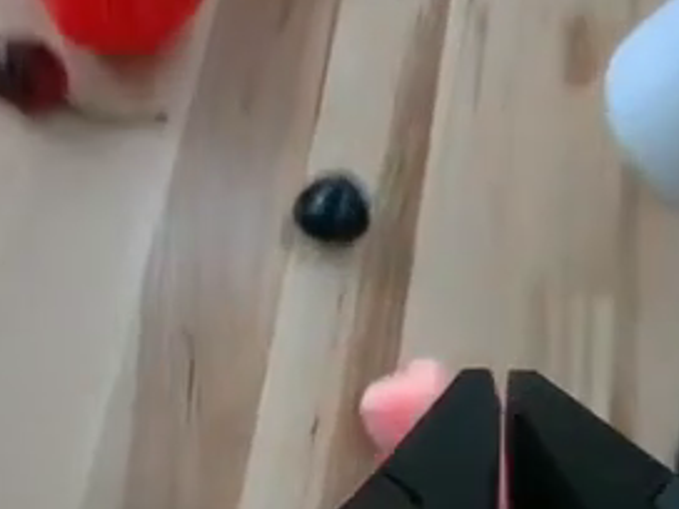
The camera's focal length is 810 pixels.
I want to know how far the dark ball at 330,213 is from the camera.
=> 265 mm
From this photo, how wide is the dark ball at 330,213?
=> 25 mm
